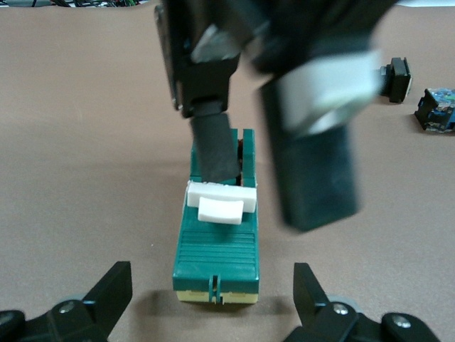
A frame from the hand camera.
depth at the load switch seen at 217,242	5.6 in
offset to the white lever seen at 220,203, gripper frame	0.2 in right; 1.9 in up; 0.6 in back
pre-approach fingertip alignment for the load switch seen at 217,242	0.2 in right; 1.1 in up
